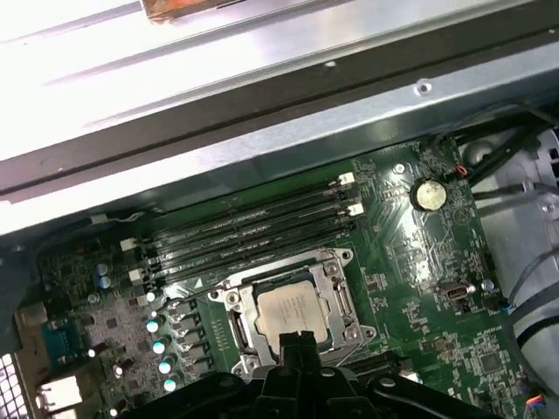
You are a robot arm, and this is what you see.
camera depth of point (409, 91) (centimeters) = 9
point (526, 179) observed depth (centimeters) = 25
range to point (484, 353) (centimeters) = 24
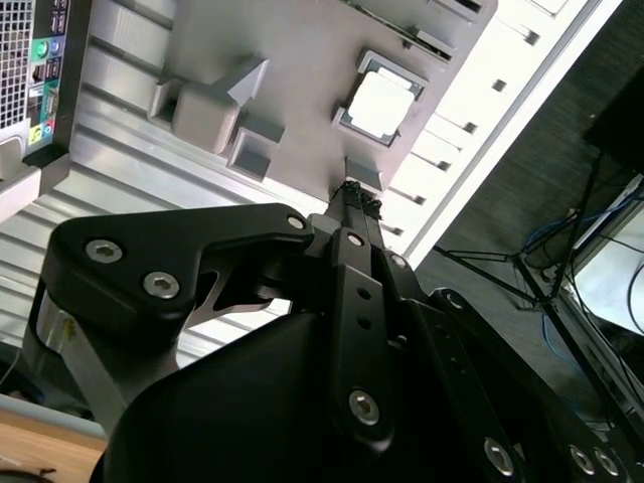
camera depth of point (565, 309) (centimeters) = 105
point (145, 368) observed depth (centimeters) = 7
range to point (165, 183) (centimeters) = 39
